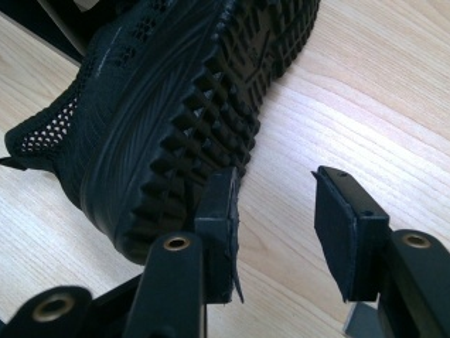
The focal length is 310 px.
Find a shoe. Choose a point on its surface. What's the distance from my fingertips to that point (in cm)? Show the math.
Where the fingertips would meet: at (275, 187), depth ≈ 11.2 cm
Shoe: at (153, 123), depth ≈ 12.0 cm
Ahead = object depth - fingertip depth = 12.0 - 11.2 = 0.8 cm
Right of the fingertips ≈ -4.7 cm
Down from the fingertips ≈ -2.4 cm
Straight-line distance = sqrt(ahead^2 + right^2 + down^2) = sqrt(0.8^2 + (-4.7)^2 + (-2.4)^2) = 5.3 cm
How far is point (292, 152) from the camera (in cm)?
20.7
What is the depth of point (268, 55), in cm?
17.8
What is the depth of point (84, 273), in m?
0.182
